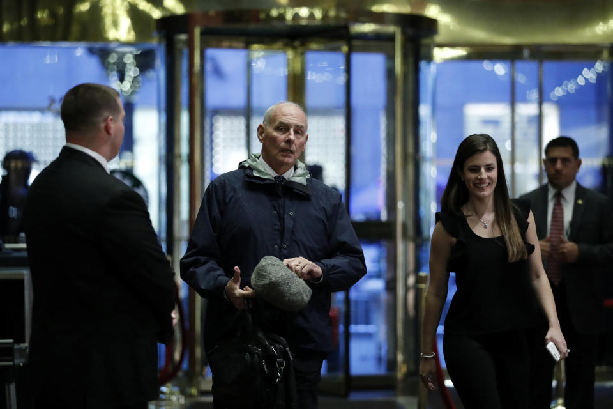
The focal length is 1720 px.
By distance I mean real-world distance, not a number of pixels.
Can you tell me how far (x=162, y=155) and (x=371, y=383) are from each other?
8.41 feet

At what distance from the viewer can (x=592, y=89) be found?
1462 centimetres

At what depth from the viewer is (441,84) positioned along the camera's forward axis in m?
14.6

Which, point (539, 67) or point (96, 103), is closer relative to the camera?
point (96, 103)

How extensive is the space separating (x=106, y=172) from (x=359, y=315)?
27.2 ft

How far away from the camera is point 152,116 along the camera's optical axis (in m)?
14.4

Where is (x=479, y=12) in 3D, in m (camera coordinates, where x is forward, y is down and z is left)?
(14.35, -1.60, -1.44)

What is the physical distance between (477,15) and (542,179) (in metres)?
1.51

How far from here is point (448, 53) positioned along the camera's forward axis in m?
14.5

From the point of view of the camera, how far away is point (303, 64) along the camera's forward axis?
14.0 m

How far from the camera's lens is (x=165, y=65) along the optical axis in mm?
14070

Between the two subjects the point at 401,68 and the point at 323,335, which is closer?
the point at 323,335

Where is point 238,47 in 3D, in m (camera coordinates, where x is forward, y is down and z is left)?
(14.07, -1.28, 0.55)

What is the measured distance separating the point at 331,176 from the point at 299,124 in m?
6.58

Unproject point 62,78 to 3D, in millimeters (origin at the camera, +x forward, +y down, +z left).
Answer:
(14383, -1046, 2031)

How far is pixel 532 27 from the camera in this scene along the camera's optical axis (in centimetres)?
1440

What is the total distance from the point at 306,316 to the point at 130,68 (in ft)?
25.0

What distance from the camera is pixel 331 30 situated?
13727 mm

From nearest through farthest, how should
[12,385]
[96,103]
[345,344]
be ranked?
[96,103]
[12,385]
[345,344]

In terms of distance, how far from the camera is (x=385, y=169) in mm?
14164

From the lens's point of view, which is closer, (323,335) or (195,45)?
(323,335)

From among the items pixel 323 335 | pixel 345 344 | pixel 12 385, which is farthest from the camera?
pixel 345 344

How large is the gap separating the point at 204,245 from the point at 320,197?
1.99 ft
